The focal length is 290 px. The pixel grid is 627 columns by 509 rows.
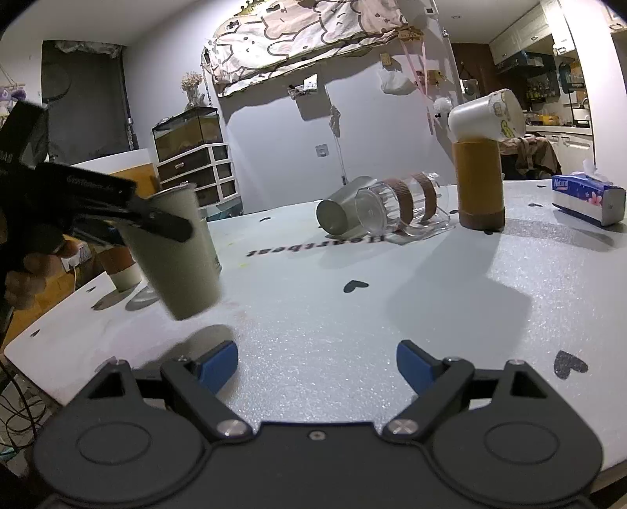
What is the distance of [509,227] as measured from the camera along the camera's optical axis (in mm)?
340

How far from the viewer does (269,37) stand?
1013 mm

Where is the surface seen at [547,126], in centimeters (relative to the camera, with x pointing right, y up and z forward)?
(202.2, 129.9, 174.8)

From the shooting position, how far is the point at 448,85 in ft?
3.194

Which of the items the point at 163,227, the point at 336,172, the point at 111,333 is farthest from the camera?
the point at 336,172

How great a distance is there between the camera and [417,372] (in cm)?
10.9

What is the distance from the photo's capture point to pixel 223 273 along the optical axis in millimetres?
402

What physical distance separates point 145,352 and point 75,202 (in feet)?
0.559

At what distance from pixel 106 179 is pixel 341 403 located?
197 millimetres

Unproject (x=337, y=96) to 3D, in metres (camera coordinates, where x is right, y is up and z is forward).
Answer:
(0.076, 0.779, 1.123)

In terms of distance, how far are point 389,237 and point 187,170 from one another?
45.39 inches

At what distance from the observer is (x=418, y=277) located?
0.275 meters

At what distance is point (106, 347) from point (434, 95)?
134.4 centimetres

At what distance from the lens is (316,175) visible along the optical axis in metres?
1.311

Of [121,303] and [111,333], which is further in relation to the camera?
[121,303]

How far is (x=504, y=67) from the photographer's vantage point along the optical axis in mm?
2032

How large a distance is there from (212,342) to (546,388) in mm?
249

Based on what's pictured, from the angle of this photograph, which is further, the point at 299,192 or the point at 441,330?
the point at 299,192

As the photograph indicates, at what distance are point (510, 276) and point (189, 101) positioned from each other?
1.513 meters

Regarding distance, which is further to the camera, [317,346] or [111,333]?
[111,333]

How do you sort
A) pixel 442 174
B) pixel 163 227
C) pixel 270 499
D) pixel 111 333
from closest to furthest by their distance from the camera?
pixel 270 499, pixel 163 227, pixel 111 333, pixel 442 174

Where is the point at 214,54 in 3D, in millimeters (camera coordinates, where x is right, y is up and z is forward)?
(-522, 1082, 1079)

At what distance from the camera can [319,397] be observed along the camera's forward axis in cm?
16.7
